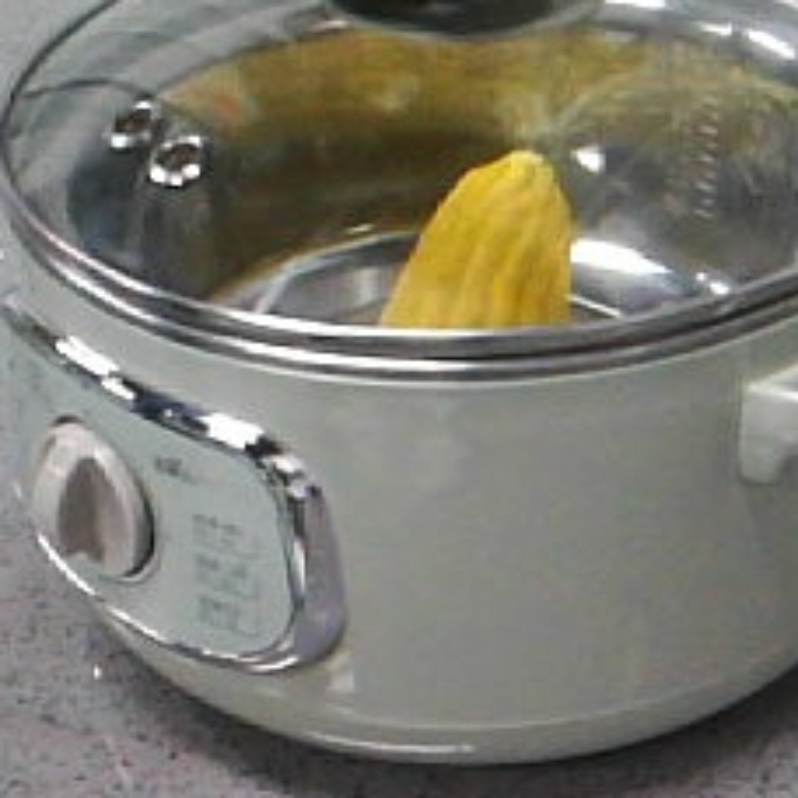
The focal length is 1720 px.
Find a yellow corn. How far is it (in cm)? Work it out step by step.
Position in the image: (484, 243)
Edges: (418, 238), (572, 238)
Size in the image = 572 - 418 = 154 px
True size ≈ 4.3 cm
Depth = focal length · true size / size in the image = 1720 · 4.3 / 154 = 48.0 cm
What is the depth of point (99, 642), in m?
0.498
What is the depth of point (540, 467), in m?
0.363
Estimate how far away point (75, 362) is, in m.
0.392
